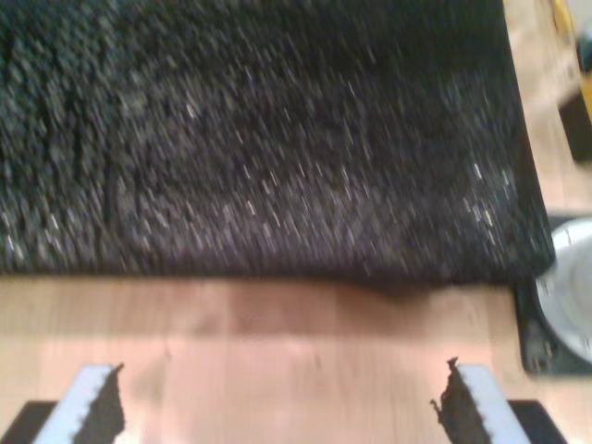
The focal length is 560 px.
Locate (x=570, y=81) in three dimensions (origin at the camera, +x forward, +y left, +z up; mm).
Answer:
(553, -265, 140)

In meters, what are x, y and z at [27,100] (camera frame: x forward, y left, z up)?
(0.374, 0.177, 0.083)

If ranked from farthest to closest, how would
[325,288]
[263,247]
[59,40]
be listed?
[325,288]
[59,40]
[263,247]

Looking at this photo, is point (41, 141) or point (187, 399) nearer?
point (41, 141)

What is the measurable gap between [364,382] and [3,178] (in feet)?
0.953

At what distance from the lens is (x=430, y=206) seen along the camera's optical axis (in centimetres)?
37.9

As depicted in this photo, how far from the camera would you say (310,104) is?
0.398m

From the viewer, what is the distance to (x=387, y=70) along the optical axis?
0.417m

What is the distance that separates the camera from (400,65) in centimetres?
42.1

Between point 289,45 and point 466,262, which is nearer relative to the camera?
point 466,262

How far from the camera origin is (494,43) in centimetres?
44.9

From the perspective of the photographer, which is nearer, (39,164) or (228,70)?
(39,164)

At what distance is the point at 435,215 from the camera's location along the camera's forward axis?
1.239 feet

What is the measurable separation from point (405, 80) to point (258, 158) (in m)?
0.127

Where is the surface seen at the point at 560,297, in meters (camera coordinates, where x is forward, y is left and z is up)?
(0.458, -0.212, -0.057)

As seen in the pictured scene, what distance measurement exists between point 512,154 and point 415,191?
8.6cm

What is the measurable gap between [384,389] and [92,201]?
254 mm

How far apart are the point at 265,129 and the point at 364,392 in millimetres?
212

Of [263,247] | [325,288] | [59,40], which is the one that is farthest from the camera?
[325,288]

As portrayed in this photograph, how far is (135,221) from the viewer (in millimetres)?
357

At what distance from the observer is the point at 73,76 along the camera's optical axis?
385 mm

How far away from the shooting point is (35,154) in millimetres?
363

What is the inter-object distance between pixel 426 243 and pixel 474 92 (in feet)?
0.430
